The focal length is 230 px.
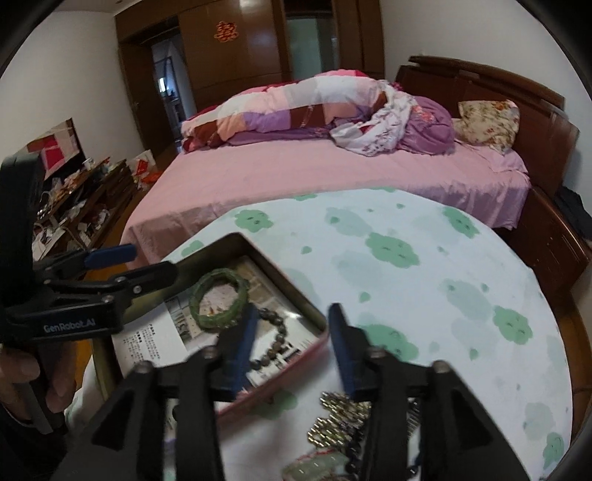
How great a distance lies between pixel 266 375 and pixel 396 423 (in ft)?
0.489

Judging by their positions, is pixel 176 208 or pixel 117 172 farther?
pixel 117 172

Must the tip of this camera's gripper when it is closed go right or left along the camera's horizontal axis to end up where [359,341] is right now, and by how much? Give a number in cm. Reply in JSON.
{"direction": "right", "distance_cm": 2.8}

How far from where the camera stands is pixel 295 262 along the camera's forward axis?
26.2cm

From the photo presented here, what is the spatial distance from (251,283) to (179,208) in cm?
57.4

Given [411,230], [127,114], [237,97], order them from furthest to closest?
[127,114], [237,97], [411,230]

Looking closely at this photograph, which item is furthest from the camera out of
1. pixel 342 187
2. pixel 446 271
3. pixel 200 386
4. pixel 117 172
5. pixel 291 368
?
pixel 117 172

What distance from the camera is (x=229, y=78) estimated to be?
226.0cm

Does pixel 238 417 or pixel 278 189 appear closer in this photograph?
pixel 238 417

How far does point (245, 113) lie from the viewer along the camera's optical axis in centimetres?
92.7

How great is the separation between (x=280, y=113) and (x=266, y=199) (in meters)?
0.521

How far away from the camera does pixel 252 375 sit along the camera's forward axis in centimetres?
17.3

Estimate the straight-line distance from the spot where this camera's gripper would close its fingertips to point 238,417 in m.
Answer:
0.110

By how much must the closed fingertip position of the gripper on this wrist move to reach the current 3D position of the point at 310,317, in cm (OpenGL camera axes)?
(1.8, -2.1, -6.4)

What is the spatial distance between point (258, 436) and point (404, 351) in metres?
0.146

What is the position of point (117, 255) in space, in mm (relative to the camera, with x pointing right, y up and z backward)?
(-168, -3, -175)

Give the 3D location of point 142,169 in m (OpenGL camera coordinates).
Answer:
(-1.867, 1.060, -2.309)

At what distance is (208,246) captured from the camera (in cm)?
22.6

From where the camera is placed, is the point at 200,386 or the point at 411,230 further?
the point at 411,230

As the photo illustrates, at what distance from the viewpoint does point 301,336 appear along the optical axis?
0.196 metres

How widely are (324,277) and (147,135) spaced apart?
3570 mm

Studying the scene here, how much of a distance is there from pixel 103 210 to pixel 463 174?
245.4 centimetres

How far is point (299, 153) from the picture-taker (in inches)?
33.64

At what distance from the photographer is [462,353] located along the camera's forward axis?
0.502 feet

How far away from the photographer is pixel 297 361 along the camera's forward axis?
0.142 m

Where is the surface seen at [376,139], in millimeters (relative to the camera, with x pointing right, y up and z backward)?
(347, 450, -777)

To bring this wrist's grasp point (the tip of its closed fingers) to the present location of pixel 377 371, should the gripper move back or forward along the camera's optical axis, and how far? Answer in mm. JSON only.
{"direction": "back", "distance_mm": 60}
